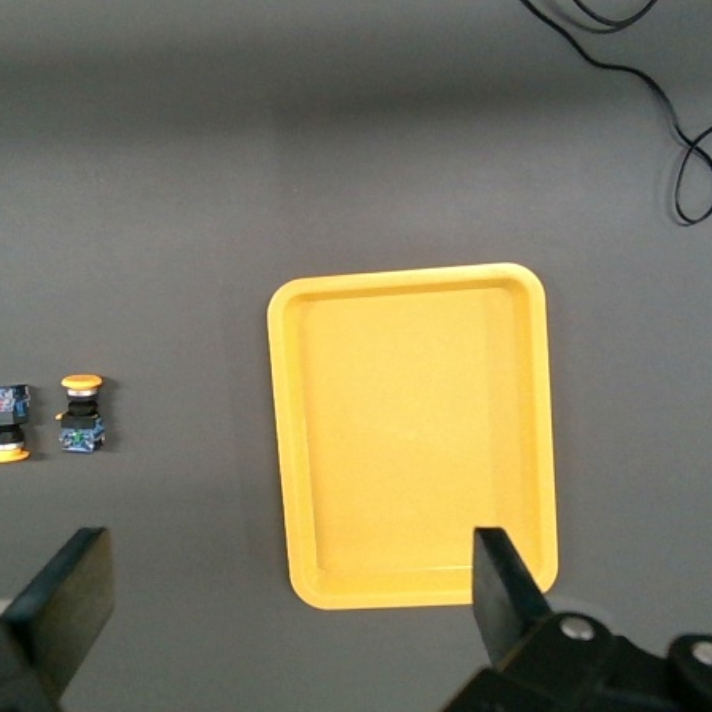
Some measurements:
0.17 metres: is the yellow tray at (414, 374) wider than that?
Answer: yep
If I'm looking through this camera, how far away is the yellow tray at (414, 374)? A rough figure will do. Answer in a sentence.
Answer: The yellow tray at (414, 374) sits 24 inches from the camera.
